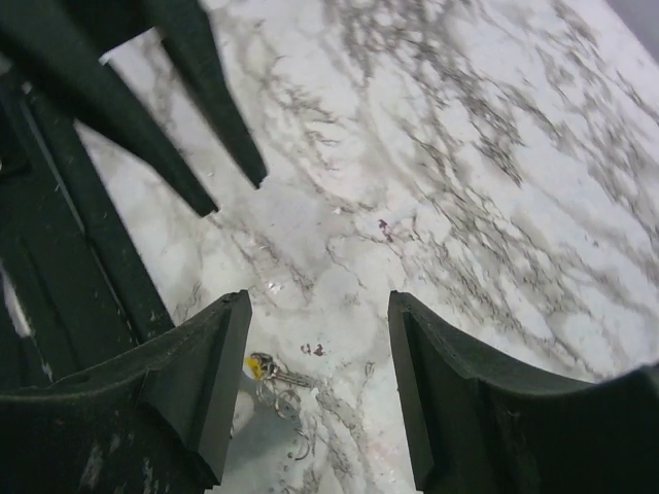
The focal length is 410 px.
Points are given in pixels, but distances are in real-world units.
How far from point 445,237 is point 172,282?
260 mm

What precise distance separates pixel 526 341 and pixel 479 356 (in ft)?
1.140

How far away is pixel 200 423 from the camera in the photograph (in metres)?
0.098

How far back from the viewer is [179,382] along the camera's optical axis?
8.6 cm

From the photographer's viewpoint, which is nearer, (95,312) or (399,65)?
(95,312)

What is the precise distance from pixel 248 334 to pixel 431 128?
293mm

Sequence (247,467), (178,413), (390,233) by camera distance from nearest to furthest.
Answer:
(178,413), (247,467), (390,233)

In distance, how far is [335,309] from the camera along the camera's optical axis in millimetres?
360

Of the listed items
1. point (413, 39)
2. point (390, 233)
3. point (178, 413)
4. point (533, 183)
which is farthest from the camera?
point (413, 39)

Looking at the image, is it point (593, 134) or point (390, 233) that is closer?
point (390, 233)

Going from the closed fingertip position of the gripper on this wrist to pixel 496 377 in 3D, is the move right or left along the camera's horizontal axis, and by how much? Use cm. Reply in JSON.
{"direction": "right", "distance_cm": 3.5}

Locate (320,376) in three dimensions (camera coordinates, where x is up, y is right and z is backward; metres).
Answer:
(-0.106, -0.010, -0.340)

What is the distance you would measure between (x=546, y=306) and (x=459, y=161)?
175 millimetres

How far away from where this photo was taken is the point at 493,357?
0.084 m

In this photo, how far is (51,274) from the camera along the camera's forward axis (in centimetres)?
32.4

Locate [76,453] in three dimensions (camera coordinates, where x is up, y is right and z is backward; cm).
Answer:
(-2.8, -3.6, -5.5)

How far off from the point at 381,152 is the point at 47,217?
312 mm

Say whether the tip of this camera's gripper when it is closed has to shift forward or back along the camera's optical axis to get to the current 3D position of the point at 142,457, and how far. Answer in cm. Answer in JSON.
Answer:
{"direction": "back", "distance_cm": 7.9}

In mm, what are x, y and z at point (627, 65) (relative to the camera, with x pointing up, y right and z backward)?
(253, 404, -547)

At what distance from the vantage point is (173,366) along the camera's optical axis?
83 millimetres

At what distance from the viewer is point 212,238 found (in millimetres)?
359

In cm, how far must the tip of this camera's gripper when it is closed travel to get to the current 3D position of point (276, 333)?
20.6

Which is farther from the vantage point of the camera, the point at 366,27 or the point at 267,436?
the point at 366,27

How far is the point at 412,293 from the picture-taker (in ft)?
1.244

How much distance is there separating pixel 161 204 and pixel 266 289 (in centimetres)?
12.2

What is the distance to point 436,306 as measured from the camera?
38.0cm

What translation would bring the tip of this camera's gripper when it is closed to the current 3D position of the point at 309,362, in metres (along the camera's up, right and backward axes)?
(-0.076, -0.014, -0.192)
